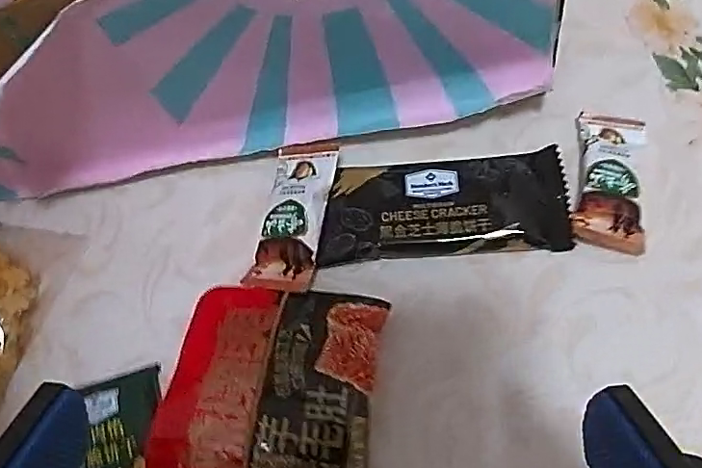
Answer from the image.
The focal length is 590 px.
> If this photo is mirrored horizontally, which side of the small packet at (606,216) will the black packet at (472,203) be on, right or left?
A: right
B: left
A
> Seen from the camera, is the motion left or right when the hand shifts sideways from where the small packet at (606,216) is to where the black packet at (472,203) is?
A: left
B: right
A
